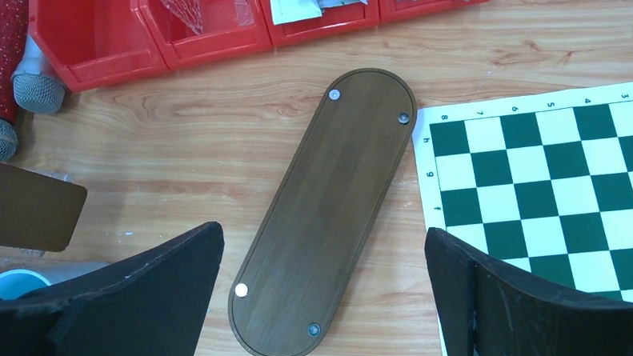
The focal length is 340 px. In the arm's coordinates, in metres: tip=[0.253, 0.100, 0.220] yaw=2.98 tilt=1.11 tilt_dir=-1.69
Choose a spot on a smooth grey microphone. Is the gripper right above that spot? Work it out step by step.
Smooth grey microphone: pixel (38, 86)
Where the gripper would land: (349, 252)
Gap right in the image ≈ -0.348 m
Gap up in the image ≈ 0.188 m
Image right, in the arm's axes = (cos(yaw), sin(yaw)) = (cos(2.98), sin(2.98)) = (-0.987, 0.161)
Image up, in the arm's axes = (-sin(yaw), cos(yaw)) = (-0.161, -0.987)
Move = gap right × image right + gap up × image up = -0.348 × (-0.987, 0.161) + 0.188 × (-0.161, -0.987) = (0.313, -0.242) m
New position = tip + move = (0.253, 0.100) + (0.313, -0.242) = (0.566, -0.142) m
Distance to move = √(0.313² + (-0.242)²) = 0.396 m
Lined up (within 0.02 m)? 0.396 ≥ 0.02, so no
